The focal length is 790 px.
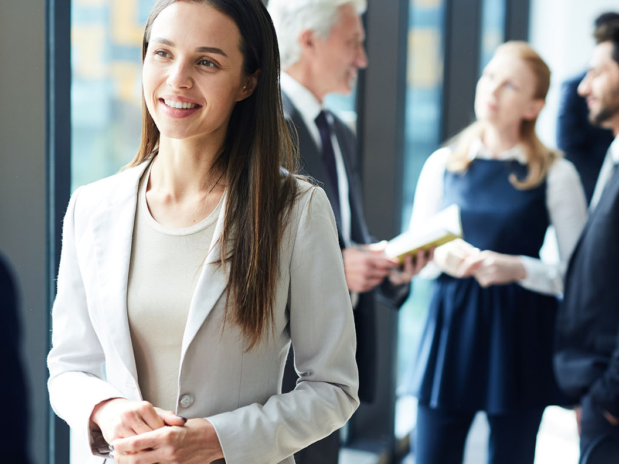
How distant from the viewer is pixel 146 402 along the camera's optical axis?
125 centimetres

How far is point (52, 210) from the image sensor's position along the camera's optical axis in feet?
5.43

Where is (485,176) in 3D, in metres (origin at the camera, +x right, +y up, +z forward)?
(0.62, 0.20, 2.82)

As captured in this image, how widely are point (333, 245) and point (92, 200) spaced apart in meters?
0.44

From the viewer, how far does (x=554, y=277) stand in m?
2.72

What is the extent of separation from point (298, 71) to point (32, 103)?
0.86 m

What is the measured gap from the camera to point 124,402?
1.28 m

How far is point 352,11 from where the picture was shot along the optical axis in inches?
91.5

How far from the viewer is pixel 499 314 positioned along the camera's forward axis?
2.78m

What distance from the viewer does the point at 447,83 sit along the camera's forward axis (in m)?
5.17

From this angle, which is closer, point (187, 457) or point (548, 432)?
point (187, 457)

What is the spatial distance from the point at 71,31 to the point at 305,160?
0.66 meters

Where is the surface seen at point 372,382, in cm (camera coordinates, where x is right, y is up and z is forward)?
(17, -42, 219)

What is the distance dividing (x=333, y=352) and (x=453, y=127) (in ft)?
13.8

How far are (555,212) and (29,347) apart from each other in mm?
1833

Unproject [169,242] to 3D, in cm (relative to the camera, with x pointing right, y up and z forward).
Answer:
(-25, -2, 139)

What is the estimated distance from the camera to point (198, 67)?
136 centimetres

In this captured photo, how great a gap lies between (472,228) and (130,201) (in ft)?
5.40

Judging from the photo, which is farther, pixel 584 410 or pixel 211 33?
pixel 584 410

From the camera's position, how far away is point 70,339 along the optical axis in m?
1.41

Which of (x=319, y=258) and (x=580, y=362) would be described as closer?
(x=319, y=258)

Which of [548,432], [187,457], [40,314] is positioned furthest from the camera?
[548,432]

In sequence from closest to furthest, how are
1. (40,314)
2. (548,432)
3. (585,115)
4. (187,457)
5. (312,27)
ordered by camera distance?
1. (187,457)
2. (40,314)
3. (312,27)
4. (585,115)
5. (548,432)
